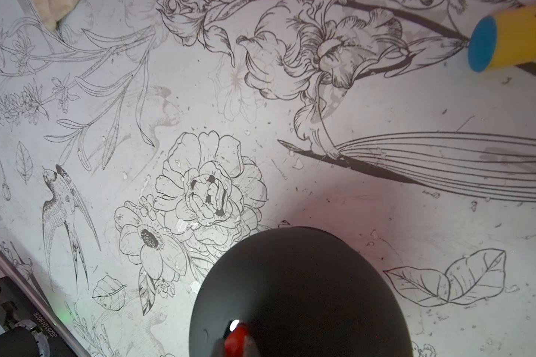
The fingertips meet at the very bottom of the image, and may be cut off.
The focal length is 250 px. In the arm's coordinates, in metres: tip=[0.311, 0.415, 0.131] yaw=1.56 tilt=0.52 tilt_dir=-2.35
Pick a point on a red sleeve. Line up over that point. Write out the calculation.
Red sleeve: pixel (236, 351)
Going straight down, the gripper lands at: (243, 338)
Error right in the picture ~ 0.003 m
Error up in the picture ~ 0.004 m
Picture right, in the arm's axes = (cos(yaw), sin(yaw)) = (cos(1.56), sin(1.56)) = (0.011, 1.000)
Picture up, in the arm's axes = (-sin(yaw), cos(yaw)) = (-1.000, 0.011)
Move = error right * picture right + error up * picture up = 0.003 * (0.011, 1.000) + 0.004 * (-1.000, 0.011) = (-0.004, 0.003) m
New position = tip + move = (0.311, 0.415) + (-0.004, 0.003) = (0.307, 0.418) m
Distance to move = sqrt((-0.004)**2 + 0.003**2) = 0.005 m
Lined up before moving (within 0.02 m)? 0.005 < 0.02, so yes
